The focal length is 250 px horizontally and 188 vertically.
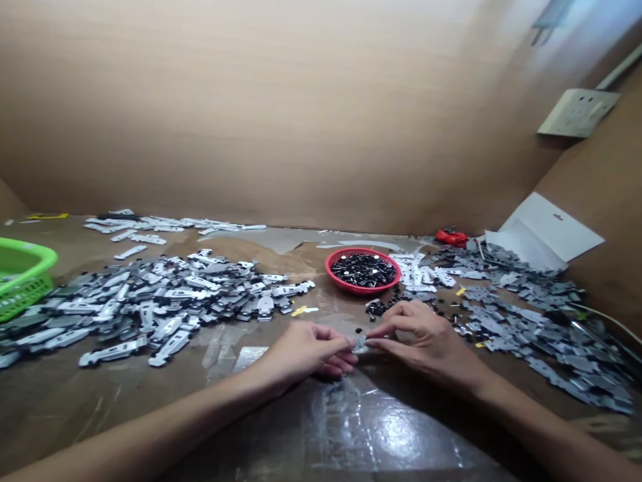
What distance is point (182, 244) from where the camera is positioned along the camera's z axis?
555 millimetres

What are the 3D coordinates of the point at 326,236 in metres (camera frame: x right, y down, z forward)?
(0.014, -0.014, 0.641)

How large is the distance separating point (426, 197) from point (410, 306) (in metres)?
0.417

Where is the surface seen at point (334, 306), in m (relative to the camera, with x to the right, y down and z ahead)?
(0.023, 0.149, 0.410)

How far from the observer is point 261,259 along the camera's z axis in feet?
1.719

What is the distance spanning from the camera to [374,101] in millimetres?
442

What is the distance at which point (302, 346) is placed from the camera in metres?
0.256

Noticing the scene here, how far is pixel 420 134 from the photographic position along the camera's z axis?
1.619 feet

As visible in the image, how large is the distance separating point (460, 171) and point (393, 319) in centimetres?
48.4

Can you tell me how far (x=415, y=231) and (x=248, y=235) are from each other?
44.3 centimetres

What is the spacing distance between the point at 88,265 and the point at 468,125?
0.791m

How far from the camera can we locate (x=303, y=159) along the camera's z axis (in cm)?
52.0

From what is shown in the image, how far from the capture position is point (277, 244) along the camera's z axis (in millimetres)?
585

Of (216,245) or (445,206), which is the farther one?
(445,206)

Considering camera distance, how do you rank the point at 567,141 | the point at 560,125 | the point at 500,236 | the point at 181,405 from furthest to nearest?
the point at 500,236 → the point at 567,141 → the point at 560,125 → the point at 181,405

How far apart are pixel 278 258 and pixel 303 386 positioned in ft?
1.036

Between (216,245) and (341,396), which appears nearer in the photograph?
(341,396)

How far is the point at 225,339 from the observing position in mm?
333

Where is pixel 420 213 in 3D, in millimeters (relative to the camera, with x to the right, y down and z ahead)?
(259, -94, 636)

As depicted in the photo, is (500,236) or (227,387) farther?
(500,236)

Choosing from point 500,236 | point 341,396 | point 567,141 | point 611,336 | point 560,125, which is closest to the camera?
point 341,396

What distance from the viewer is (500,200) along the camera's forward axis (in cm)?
60.6

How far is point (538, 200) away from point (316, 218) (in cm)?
52.7
